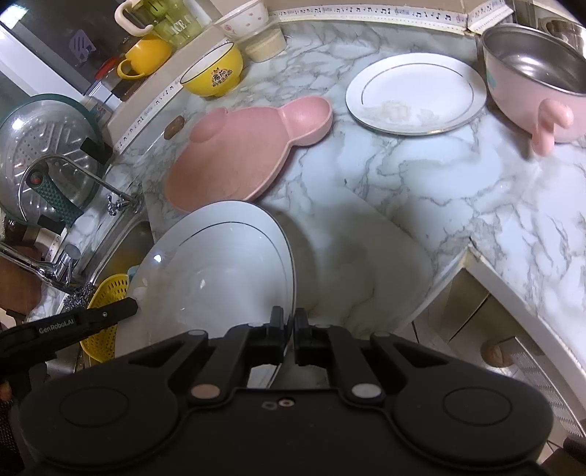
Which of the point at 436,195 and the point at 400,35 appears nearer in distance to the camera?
the point at 436,195

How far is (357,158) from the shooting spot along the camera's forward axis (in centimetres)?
24.2

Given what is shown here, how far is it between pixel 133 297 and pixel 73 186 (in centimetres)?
44.7

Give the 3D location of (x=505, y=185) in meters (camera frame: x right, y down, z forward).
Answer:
(0.172, -0.050, 0.161)

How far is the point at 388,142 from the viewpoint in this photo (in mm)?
232

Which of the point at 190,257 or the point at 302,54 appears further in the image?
the point at 302,54

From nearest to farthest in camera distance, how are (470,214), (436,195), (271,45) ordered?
(470,214)
(436,195)
(271,45)

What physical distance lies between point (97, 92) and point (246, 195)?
0.55 meters

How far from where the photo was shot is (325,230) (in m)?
0.23

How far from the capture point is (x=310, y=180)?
0.26m

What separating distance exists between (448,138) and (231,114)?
0.29 meters

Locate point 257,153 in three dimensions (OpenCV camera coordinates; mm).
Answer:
(-35, -111, 306)

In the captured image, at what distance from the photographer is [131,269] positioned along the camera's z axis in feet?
1.57

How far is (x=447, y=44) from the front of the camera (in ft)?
0.67

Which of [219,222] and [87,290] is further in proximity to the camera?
[87,290]

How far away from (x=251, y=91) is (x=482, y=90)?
1.192ft

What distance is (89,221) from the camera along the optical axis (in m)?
0.54

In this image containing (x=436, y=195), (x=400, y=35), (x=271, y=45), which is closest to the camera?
(x=436, y=195)

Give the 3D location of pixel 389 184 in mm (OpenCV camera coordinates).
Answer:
(85, -54, 214)

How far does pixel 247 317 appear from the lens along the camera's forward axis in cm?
18.6

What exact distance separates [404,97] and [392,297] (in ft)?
0.70

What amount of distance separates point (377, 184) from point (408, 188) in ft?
0.09

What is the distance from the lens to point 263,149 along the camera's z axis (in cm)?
30.3
